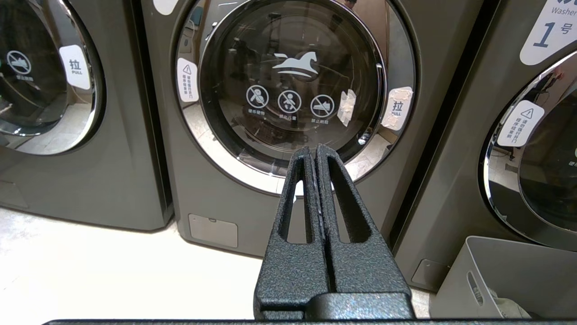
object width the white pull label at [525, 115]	6.0 cm
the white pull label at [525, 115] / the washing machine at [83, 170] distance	117.5 cm
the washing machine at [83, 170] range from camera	90.5 cm
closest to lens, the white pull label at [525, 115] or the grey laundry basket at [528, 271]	The white pull label
